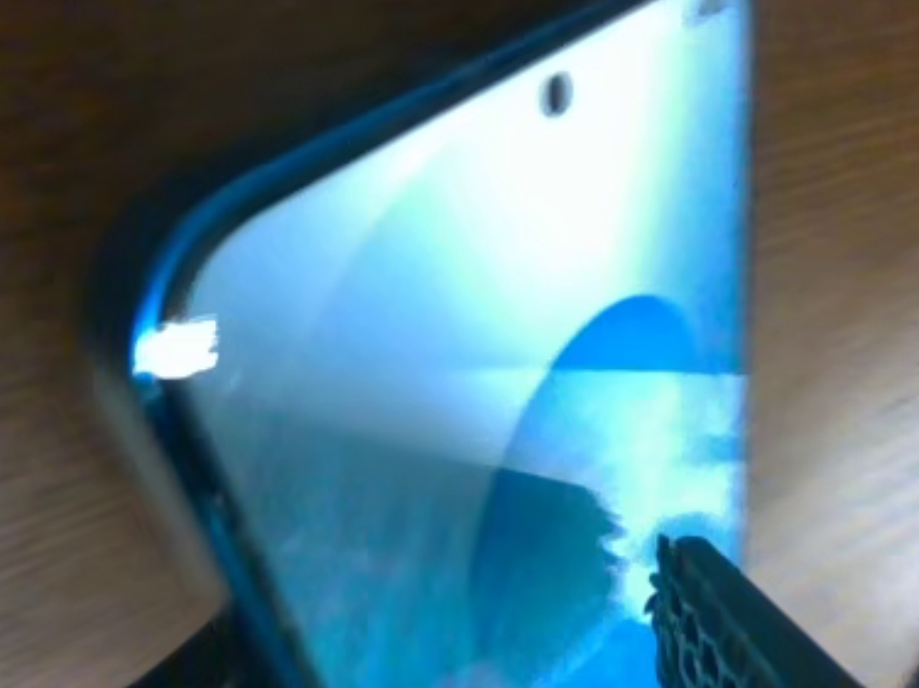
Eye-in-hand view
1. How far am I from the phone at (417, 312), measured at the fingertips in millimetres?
38 millimetres
